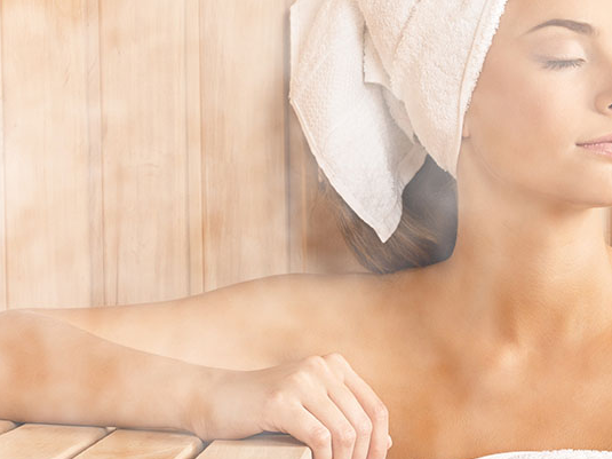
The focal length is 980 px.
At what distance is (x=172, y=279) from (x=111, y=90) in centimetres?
28

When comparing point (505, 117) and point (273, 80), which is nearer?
point (505, 117)

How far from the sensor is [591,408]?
3.72 feet

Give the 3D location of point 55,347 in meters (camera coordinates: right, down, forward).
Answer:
(-0.28, 0.13, 1.07)

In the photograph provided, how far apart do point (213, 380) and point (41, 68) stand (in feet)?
1.99

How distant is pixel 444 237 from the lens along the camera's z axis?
1317 mm

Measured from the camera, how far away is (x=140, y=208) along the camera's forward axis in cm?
136

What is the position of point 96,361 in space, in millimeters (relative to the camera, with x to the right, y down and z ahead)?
(-225, 141, 1040)

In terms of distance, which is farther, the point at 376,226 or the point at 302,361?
the point at 376,226

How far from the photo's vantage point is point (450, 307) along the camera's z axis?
1229 mm

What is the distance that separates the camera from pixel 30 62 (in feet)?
4.48

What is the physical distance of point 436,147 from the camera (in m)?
1.16

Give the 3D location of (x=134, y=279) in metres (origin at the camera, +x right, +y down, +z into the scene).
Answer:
(-0.24, 0.07, 1.37)

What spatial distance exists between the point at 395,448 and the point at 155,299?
39 cm

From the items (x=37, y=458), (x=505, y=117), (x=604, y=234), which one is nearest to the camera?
(x=37, y=458)

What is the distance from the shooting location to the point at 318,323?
124 centimetres

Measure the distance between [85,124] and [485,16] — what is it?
0.59 m

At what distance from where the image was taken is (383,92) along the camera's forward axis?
48.9 inches

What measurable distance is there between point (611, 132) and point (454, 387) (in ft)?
1.18

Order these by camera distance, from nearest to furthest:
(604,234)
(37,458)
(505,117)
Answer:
(37,458)
(505,117)
(604,234)

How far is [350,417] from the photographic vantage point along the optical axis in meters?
0.92

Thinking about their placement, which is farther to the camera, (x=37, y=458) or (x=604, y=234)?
(x=604, y=234)

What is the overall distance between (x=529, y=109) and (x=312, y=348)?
40 cm
